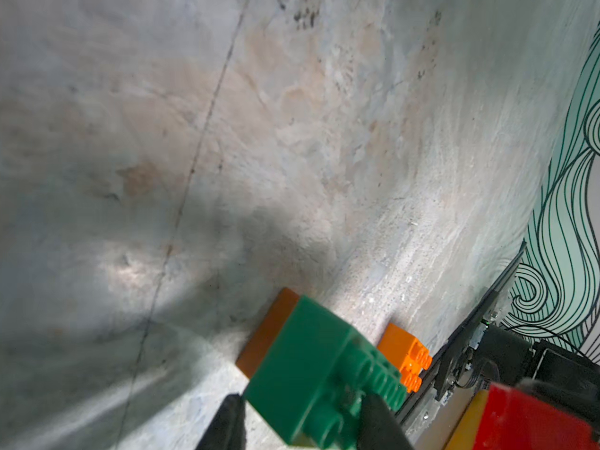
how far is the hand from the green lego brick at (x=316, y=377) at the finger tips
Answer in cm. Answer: 1.3
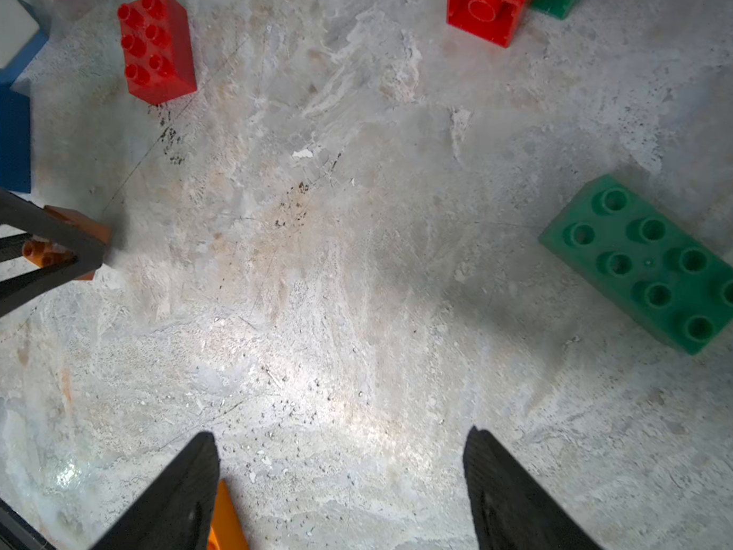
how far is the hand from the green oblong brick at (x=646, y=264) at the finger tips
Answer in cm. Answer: 13.3
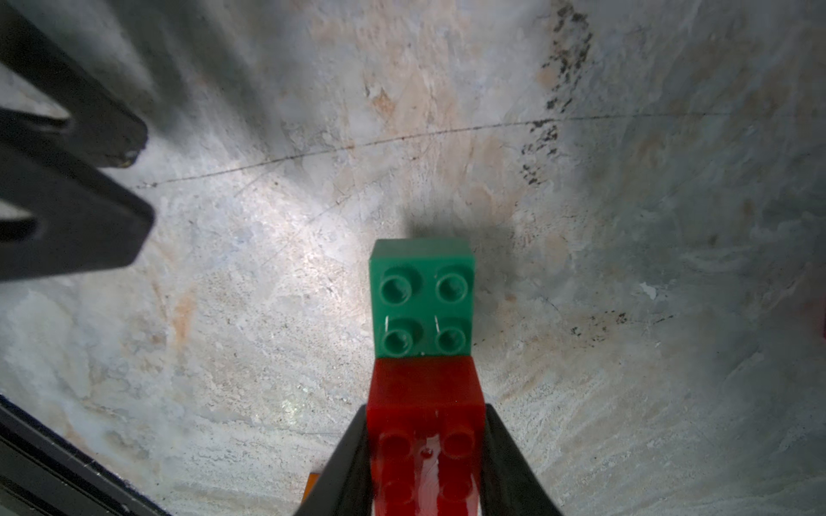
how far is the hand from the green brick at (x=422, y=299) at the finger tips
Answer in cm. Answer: 3.9
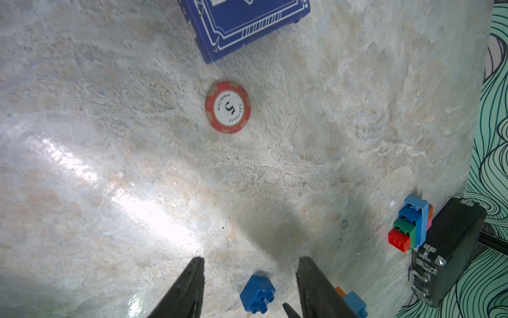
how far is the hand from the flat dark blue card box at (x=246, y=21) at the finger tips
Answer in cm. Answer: 14.2
